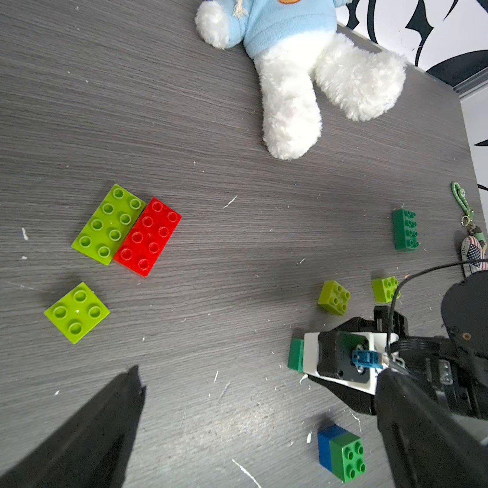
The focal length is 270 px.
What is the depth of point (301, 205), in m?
0.371
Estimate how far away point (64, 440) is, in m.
0.068
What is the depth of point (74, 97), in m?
0.254
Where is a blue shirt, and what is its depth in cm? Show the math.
Pixel: (277, 19)
Endpoints: (230, 29), (336, 29)
Apparent span = 336 - 230 = 106 px
Real span ≈ 12.9 cm
Distance = focal length * real span / apparent span = 270 * 12.9 / 106 = 32.9 cm
